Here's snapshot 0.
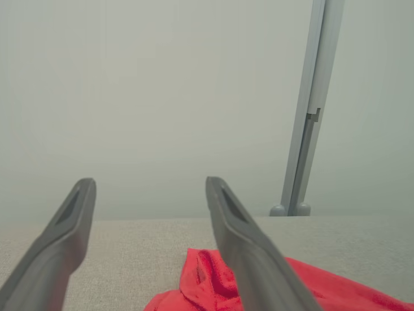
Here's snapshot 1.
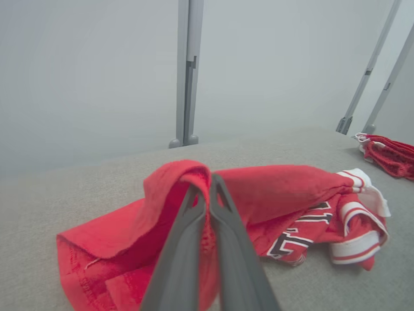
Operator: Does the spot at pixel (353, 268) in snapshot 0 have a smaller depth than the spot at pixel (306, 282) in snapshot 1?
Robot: no
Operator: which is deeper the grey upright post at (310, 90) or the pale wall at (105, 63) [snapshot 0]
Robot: the grey upright post
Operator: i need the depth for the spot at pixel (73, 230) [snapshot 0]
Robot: about 72 mm
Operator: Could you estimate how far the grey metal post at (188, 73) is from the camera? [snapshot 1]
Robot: about 674 mm
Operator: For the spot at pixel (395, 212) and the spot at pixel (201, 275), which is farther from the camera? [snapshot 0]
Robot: the spot at pixel (395, 212)
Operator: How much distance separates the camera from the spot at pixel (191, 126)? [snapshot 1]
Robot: about 763 mm
